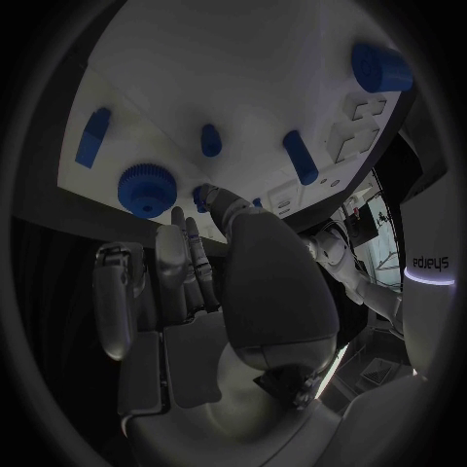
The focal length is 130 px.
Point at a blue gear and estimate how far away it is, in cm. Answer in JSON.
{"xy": [146, 190], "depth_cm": 10.6}
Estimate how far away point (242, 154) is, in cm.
11.6
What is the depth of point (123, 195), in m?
0.100
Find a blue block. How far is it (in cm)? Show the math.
Pixel: (306, 172)
Opposite edges: (288, 133), (312, 182)
Apparent span = sqrt((312 - 288)^2 + (182 - 133)^2) = 55 px
True span ≈ 4.0 cm
Distance = focal length * true span / apparent span = 130 * 4.0 / 55 = 9.5 cm
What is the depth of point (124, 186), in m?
0.094
